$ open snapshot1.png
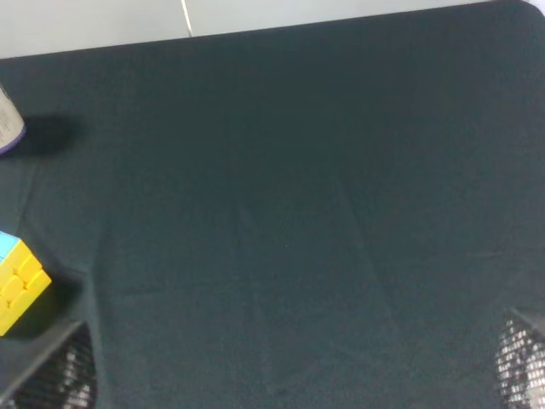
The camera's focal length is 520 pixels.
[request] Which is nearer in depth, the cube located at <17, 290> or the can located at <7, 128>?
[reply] Closer: the cube
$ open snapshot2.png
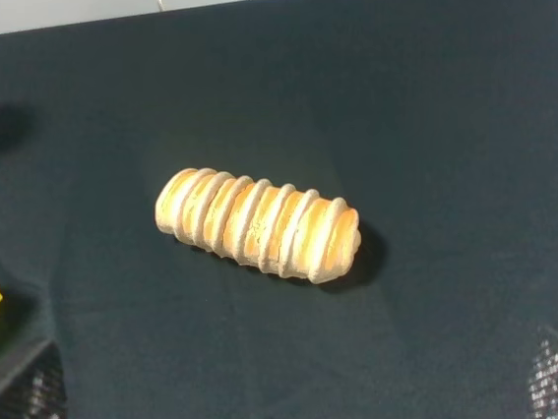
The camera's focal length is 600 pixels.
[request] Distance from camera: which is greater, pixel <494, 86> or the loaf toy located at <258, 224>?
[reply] Pixel <494, 86>, it's more distant.
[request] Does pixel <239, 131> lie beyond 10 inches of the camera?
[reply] yes
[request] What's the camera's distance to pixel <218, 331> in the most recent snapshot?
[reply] Somewhere near 15.5 inches.
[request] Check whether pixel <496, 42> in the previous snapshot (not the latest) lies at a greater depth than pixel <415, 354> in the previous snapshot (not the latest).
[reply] yes
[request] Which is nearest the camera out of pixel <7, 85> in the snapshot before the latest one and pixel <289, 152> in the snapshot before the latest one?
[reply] Closer: pixel <289, 152> in the snapshot before the latest one
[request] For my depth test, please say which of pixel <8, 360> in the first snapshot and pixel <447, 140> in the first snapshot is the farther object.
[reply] I'd go with pixel <447, 140> in the first snapshot.
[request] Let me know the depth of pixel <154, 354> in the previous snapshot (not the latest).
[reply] It's 14.8 inches away.
